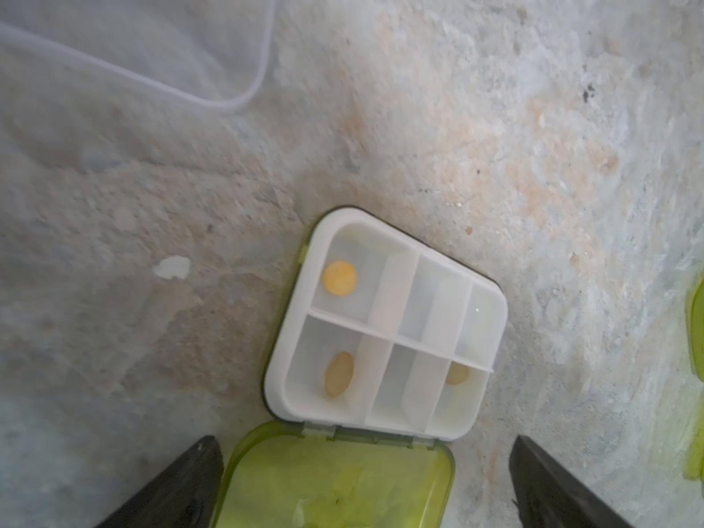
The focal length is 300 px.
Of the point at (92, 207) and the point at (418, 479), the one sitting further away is the point at (418, 479).
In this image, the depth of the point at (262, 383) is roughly 0.103 metres.
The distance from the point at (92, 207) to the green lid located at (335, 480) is 0.118 metres.
